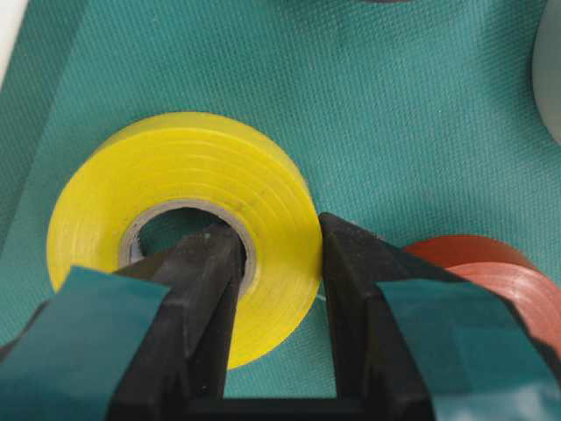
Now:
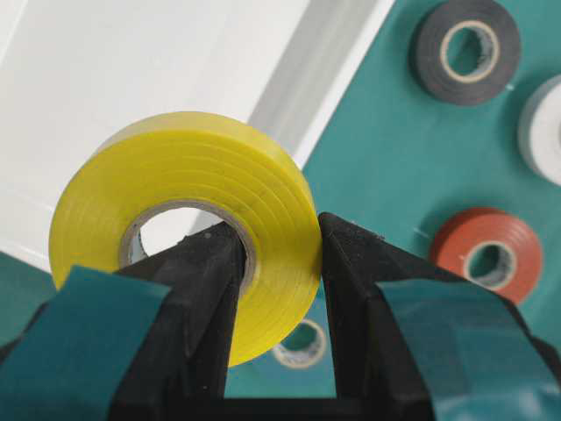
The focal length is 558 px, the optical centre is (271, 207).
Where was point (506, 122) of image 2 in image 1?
[502, 38]
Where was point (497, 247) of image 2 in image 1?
hidden
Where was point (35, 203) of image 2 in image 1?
out of view
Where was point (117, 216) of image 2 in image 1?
moved
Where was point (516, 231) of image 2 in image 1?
[529, 292]
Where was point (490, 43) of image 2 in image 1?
out of view
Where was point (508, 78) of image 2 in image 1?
out of view
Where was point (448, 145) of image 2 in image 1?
[364, 102]
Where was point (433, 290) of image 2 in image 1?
on the gripper
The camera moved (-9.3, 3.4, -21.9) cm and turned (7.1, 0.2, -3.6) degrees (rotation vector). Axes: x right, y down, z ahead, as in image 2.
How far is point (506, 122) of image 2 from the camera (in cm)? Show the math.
In image 1: (502, 38)
Lens distortion: small
Without the rotation = (502, 38) rotated by (-7.1, -0.2, 3.6) degrees = (501, 125)
Parallax in x = 501 − 506 = -5 px, too small to triangulate
Depth ≈ 38.1 cm
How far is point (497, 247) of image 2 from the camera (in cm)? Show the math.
In image 1: hidden, so can't triangulate
Depth ≈ 39.9 cm
